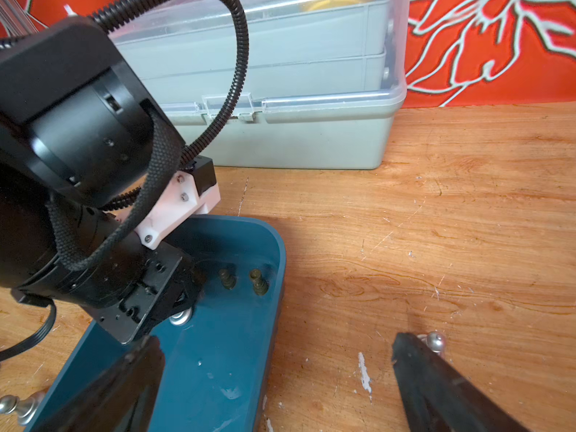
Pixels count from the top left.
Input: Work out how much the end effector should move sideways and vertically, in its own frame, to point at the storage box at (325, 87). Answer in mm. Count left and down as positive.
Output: -55, -76
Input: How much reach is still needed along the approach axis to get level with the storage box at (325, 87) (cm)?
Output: 26.6
